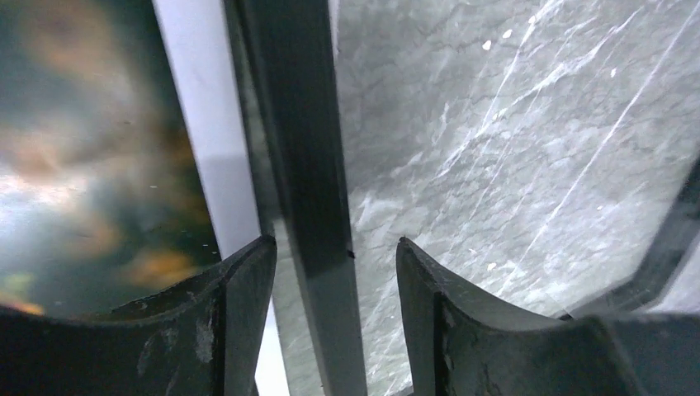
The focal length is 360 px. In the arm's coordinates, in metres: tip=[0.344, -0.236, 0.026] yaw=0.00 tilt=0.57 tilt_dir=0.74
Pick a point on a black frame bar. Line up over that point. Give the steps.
Black frame bar: at (285, 25)
Where the gripper would land: (322, 225)
Gap right in the image ~ -0.012 m
Gap up in the image ~ 0.081 m
Image right, in the arm's axes = (cos(yaw), sin(yaw)) = (cos(0.00), sin(0.00)) = (1.000, 0.000)
Image up, in the arm's axes = (-sin(yaw), cos(yaw)) = (0.000, 1.000)
Move = gap right * image right + gap up * image up = -0.012 * (1.000, 0.000) + 0.081 * (0.000, 1.000) = (-0.012, 0.081) m
Target = tip + move = (0.344, -0.236) + (-0.012, 0.081) = (0.332, -0.155) m
Length of the move = sqrt((-0.012)**2 + 0.081**2) = 0.082 m
Lined up before moving (within 0.02 m)? 0.082 >= 0.02, so no
